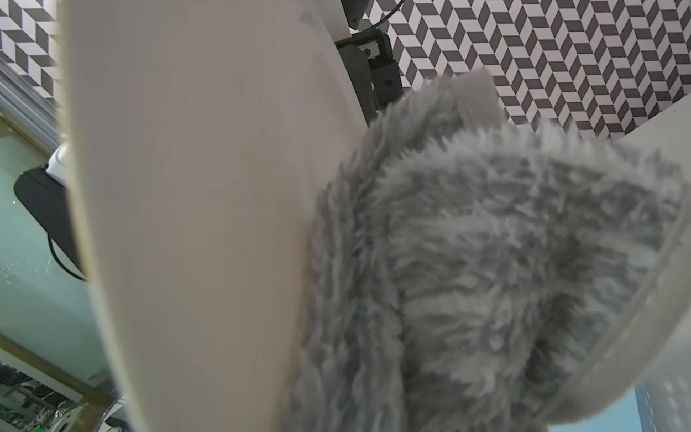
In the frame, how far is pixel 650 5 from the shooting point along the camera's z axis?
52.6 centimetres

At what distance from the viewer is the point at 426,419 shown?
6.7cm

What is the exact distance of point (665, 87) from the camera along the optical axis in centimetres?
58.4

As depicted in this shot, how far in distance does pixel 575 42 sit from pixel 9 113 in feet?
3.039

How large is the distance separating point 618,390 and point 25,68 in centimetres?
84.1

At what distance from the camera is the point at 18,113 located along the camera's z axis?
2.228 feet

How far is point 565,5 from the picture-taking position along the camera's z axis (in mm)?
545

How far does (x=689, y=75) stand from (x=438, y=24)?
0.472m

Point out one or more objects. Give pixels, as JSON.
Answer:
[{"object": "grey cloth", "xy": [490, 264]}]

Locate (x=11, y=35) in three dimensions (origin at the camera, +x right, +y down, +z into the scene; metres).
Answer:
(-0.486, -0.253, 0.642)

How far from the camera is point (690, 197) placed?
54 mm

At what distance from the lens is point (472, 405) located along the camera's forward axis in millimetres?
64

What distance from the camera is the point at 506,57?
23.61 inches

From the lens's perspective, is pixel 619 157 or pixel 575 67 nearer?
pixel 619 157

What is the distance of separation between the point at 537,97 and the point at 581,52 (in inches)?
3.87

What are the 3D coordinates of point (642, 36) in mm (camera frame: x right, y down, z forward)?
(510, -288, 549)
